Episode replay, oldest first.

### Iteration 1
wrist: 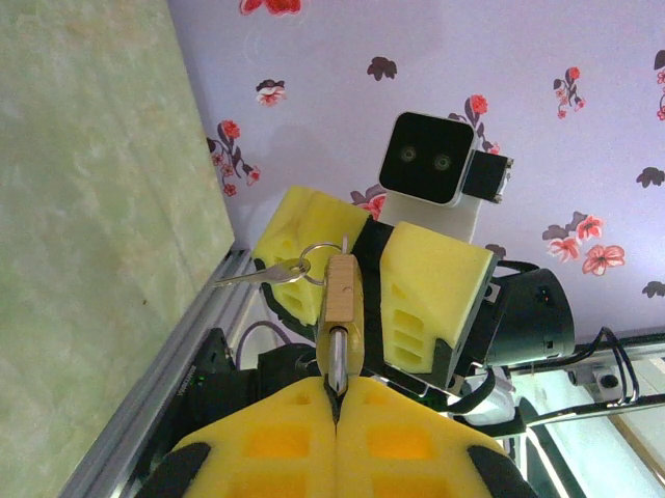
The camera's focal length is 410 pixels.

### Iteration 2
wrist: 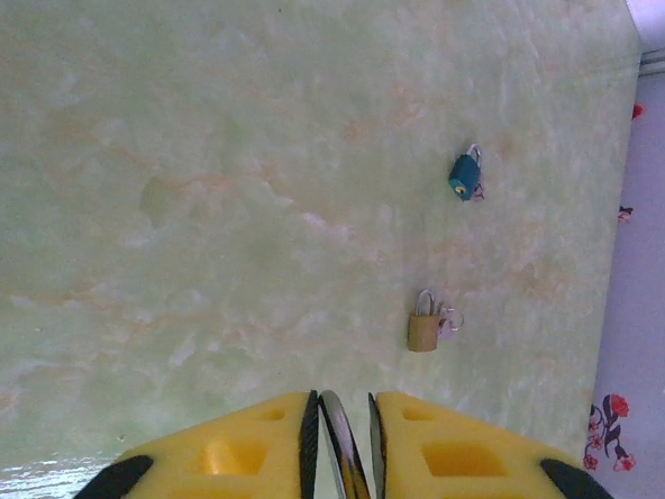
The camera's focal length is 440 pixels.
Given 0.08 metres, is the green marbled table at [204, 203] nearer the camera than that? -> no
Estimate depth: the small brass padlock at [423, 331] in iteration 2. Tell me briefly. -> 0.299 metres from the camera.
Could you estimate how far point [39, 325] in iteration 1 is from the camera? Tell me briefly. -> Around 0.246 metres.
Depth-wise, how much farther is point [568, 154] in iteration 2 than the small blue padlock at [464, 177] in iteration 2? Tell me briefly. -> 0.167 metres more distance.
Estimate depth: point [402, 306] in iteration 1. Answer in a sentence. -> The depth is 0.131 metres.
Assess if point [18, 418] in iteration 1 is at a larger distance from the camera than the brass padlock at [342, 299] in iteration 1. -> yes
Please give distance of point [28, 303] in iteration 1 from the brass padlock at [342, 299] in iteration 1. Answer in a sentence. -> The distance is about 0.233 metres.
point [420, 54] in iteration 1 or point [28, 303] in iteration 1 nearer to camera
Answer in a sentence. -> It looks like point [28, 303] in iteration 1 is nearer.
